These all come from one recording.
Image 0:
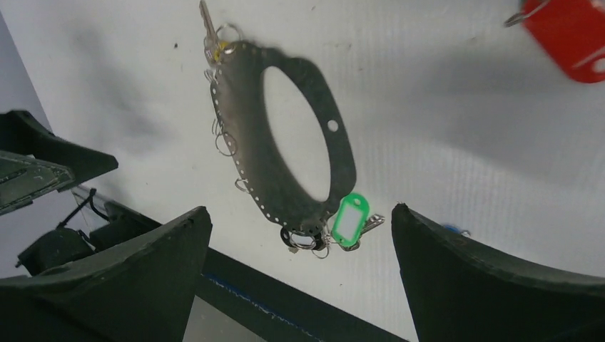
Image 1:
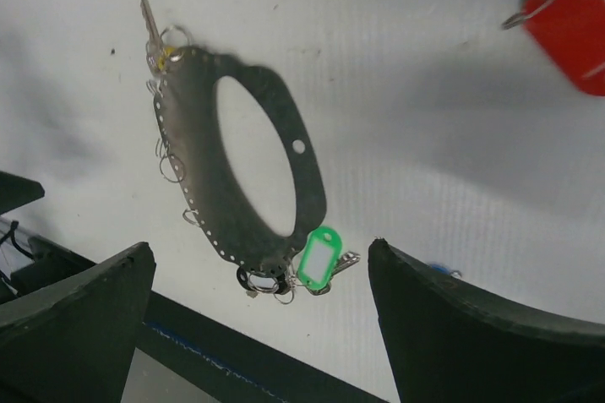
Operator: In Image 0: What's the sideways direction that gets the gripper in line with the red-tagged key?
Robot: right
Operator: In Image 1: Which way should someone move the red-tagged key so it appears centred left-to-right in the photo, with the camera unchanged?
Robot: left
